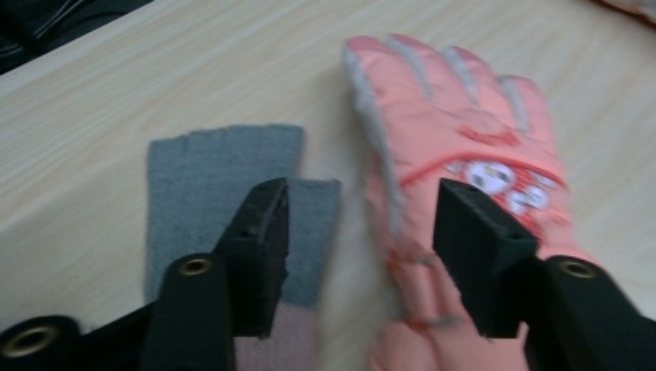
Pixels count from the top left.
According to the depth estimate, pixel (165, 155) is 213 mm from the camera.
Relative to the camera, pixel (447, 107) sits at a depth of 160 mm.
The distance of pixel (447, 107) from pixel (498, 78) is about 66 mm.
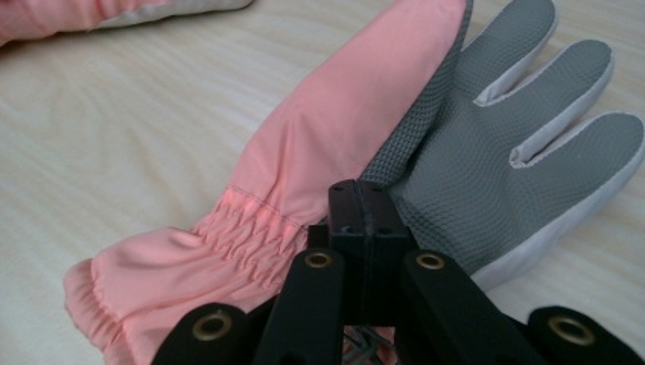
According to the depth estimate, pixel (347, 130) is 123 mm from the camera.
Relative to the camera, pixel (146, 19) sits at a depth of 187 mm.
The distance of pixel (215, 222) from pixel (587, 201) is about 125 mm.
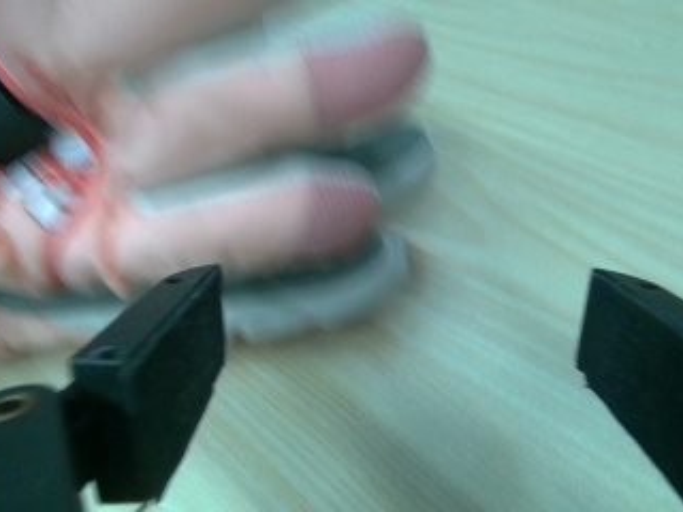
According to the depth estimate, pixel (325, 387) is 145 mm from the camera.
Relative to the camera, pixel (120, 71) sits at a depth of 131 mm.
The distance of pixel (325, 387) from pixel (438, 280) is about 53 mm.
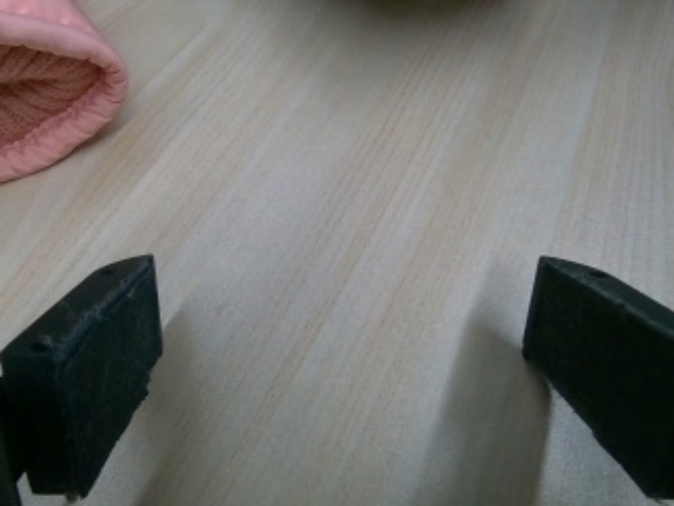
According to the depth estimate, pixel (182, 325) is 102 mm from the camera.
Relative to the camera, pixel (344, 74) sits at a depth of 144 mm.
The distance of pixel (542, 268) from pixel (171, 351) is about 77 mm.
